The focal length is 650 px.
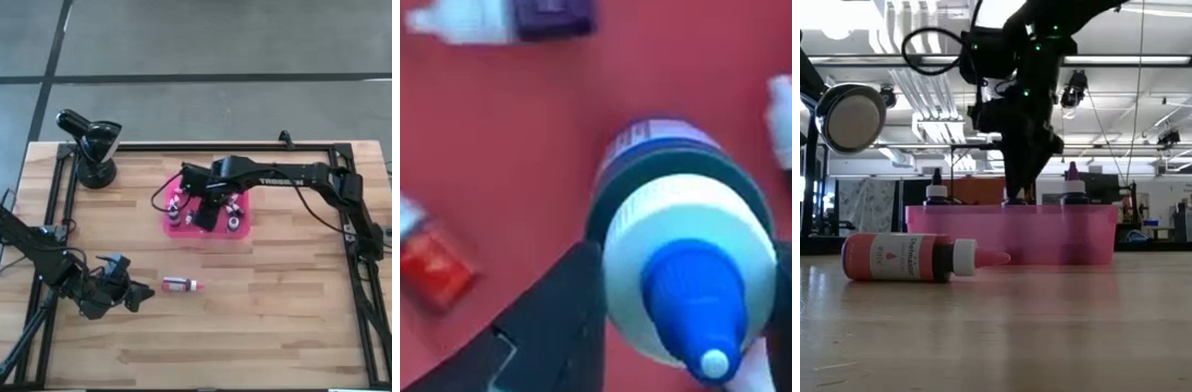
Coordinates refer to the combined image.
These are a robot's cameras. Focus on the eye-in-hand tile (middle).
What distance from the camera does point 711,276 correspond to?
0.090m

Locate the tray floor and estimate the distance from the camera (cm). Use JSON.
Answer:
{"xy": [658, 11], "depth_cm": 18.5}

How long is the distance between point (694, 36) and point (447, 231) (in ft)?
0.302

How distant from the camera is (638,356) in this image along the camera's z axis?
201 mm

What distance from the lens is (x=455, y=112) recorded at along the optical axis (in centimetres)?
19.0

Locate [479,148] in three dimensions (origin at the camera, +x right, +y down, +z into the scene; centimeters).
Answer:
(-3.4, -1.4, 19.1)

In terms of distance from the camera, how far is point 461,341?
20.1 cm

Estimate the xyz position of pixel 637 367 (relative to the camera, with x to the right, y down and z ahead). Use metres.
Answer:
(0.013, 0.052, 0.202)

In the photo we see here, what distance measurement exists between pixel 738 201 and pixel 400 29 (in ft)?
0.407

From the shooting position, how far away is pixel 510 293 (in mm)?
198

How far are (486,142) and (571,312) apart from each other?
11.9 centimetres

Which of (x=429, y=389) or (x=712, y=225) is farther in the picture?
(x=712, y=225)

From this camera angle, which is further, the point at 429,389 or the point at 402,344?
the point at 402,344

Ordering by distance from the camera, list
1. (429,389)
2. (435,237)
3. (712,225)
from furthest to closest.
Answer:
1. (435,237)
2. (712,225)
3. (429,389)

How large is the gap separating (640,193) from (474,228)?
0.101 m

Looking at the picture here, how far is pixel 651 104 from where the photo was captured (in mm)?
190

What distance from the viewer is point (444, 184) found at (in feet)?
0.632

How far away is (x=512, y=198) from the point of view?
7.62 inches
